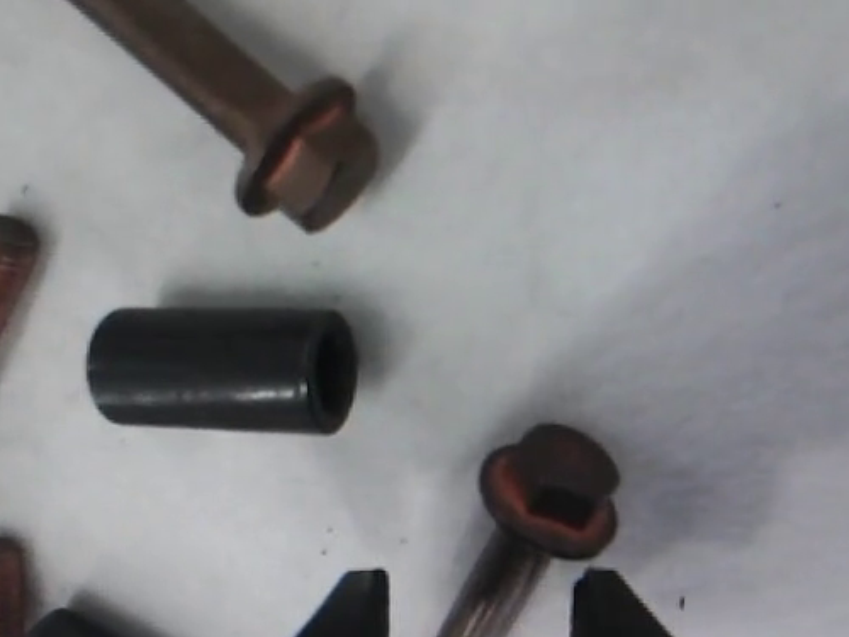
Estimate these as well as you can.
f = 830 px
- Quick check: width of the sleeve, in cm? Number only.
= 1.7
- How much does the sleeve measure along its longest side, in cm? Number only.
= 3.7
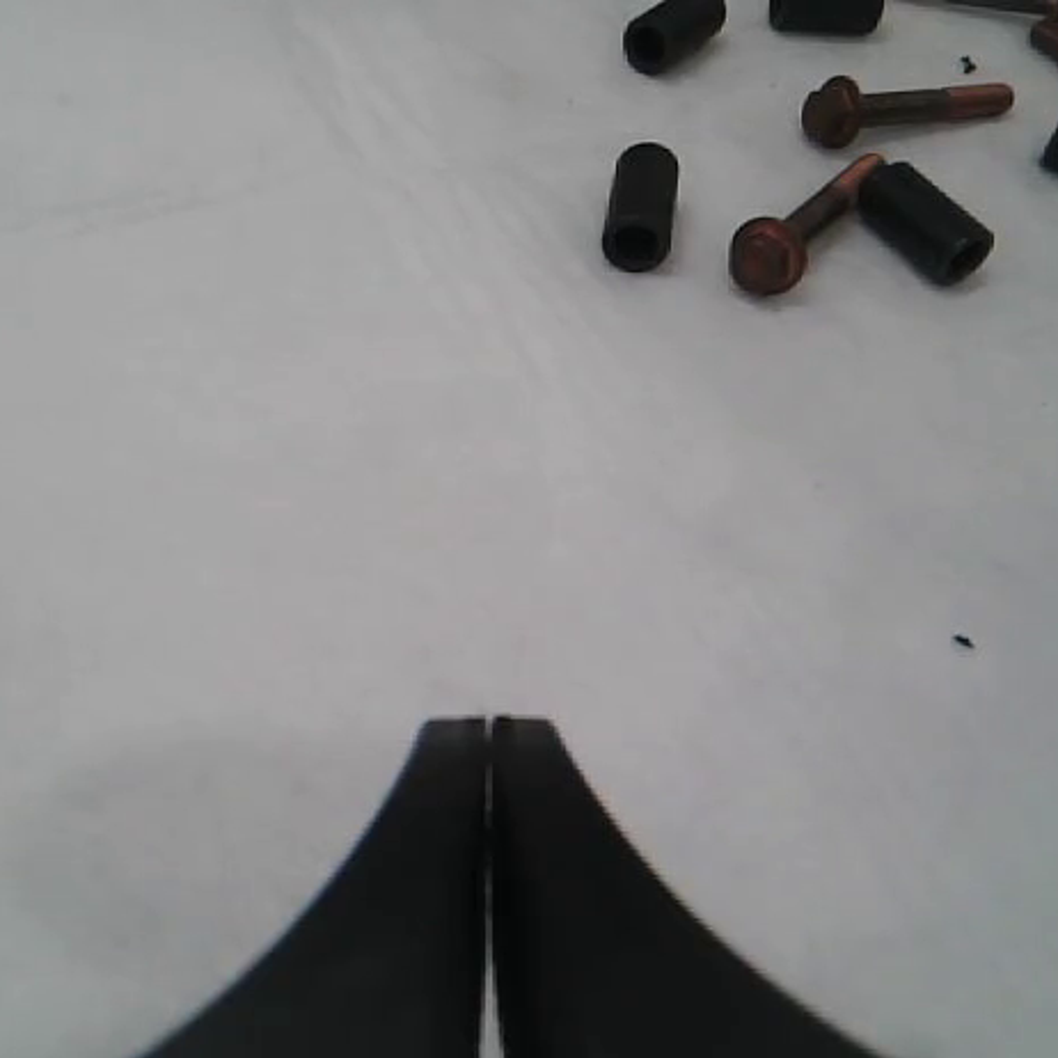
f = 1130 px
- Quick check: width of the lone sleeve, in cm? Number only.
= 1.7
